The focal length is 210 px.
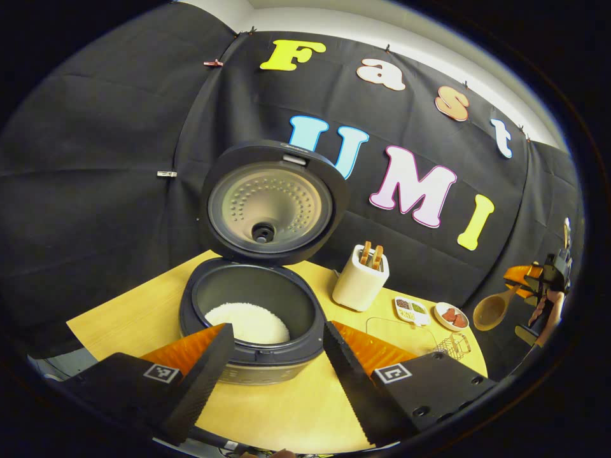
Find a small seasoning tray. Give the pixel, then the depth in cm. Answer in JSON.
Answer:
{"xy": [412, 310], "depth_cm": 63.2}

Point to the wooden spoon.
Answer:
(492, 310)

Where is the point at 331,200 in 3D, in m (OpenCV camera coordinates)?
(0.041, -0.050, 0.315)

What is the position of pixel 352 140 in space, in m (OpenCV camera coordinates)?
(0.205, -0.410, 0.753)

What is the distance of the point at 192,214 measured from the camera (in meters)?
0.855

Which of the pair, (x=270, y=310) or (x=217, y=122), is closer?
(x=270, y=310)

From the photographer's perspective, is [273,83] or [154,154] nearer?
[154,154]

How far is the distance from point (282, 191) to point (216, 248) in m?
0.173

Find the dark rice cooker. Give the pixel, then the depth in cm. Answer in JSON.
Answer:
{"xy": [254, 357], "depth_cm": 19.0}

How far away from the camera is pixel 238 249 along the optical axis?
36.0cm

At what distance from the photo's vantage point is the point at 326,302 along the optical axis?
0.580 meters

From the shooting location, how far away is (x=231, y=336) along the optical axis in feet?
0.409

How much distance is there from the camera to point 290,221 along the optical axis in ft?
1.161

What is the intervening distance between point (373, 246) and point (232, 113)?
92.5 centimetres

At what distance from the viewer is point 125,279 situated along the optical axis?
0.650 m

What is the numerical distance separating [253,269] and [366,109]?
84.3cm

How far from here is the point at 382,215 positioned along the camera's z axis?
0.796m

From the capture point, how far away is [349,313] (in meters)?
0.554

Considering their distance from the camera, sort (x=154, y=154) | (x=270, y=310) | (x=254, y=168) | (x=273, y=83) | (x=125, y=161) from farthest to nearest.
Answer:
(x=273, y=83) → (x=154, y=154) → (x=125, y=161) → (x=270, y=310) → (x=254, y=168)

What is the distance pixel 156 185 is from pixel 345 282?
91.5 centimetres

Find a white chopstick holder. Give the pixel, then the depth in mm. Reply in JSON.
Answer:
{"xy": [361, 278], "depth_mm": 543}
